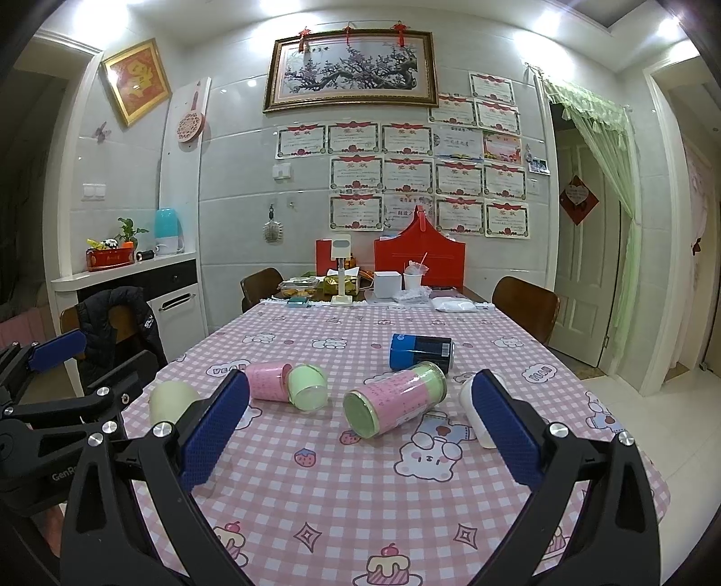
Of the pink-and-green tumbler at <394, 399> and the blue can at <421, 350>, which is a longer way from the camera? the blue can
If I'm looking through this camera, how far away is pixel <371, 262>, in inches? 56.9 in
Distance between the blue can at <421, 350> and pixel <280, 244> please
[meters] 1.186 m
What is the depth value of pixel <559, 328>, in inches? 80.0 in
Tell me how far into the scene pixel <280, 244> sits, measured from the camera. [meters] 1.463 m
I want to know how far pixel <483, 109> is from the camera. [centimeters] 119.7 cm
